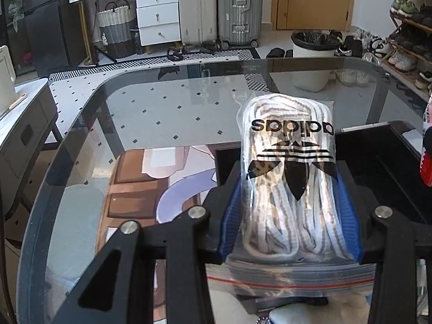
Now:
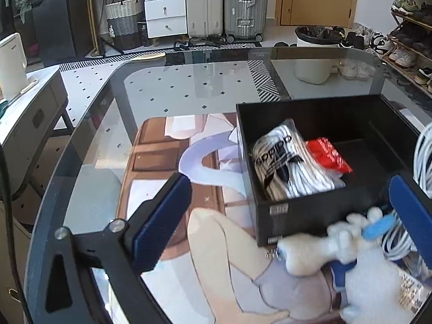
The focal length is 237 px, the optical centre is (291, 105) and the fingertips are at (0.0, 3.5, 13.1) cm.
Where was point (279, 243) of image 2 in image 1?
[272, 313]
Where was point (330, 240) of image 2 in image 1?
[330, 309]
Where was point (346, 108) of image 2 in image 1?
[347, 140]
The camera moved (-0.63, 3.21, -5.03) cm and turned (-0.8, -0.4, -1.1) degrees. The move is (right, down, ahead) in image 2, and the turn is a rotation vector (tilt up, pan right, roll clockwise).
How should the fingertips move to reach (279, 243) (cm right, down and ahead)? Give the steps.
Same point in image 1: (272, 313)
Lens distortion: too large to triangulate
Depth by eye ≈ 17.1 cm
Right of the camera ≈ -1.0 cm
Down from the camera ≈ 11.3 cm
From the fingertips = (right, down, depth) - fingertips = (-1.0, 11.3, 17.1) - (0.0, 3.5, 13.1) = (-1.0, 7.8, 4.0) cm
Between the fingers? no
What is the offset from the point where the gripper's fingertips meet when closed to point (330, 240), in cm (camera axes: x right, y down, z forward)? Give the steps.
Same point in image 1: (330, 309)
Lens distortion: too large to triangulate
Depth by eye ≈ 17.1 cm
Right of the camera ≈ 3.2 cm
Down from the camera ≈ 11.1 cm
From the fingertips = (right, down, depth) - fingertips = (3.2, 11.1, 17.1) - (0.0, 3.5, 13.1) = (3.2, 7.6, 4.0) cm
Between the fingers? no
